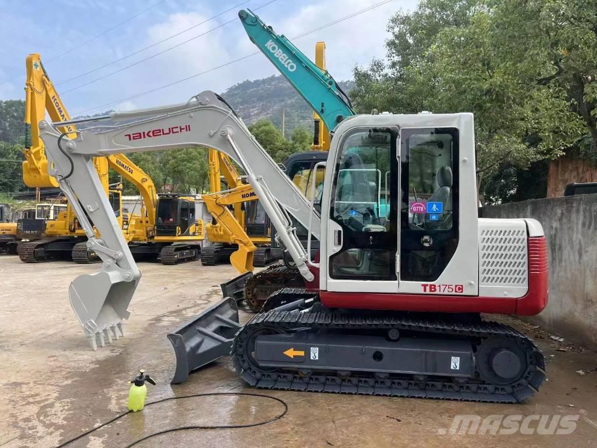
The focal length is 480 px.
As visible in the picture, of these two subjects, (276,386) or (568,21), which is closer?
(276,386)

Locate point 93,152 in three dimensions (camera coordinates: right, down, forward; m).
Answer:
(-2.56, -0.89, 5.93)

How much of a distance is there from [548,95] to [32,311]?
30.9ft

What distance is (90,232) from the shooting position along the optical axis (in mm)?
6113

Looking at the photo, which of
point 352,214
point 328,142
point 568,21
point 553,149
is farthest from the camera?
point 553,149

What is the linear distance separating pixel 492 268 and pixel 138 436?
334 centimetres

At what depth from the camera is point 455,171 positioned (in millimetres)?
4348

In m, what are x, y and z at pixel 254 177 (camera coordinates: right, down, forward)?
(-0.49, -0.52, 5.29)

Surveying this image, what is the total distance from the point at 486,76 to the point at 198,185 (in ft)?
91.9

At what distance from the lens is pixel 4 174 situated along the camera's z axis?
53688mm

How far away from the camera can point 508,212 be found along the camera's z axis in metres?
8.30

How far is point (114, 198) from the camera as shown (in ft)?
63.7

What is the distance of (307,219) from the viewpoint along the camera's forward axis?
5277mm

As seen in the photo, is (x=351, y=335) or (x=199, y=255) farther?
(x=199, y=255)

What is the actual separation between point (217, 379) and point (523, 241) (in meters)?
3.30

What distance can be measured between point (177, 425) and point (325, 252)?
1976mm

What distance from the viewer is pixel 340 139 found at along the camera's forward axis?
4.54 metres

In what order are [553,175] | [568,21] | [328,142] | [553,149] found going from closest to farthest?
[568,21]
[328,142]
[553,149]
[553,175]

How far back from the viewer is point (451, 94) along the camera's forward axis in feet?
25.4

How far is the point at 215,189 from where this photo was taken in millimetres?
16047

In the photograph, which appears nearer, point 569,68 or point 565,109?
point 569,68

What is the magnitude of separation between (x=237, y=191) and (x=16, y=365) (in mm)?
7280

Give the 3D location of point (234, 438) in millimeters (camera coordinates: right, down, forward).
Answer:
(-496, 1658, 3674)
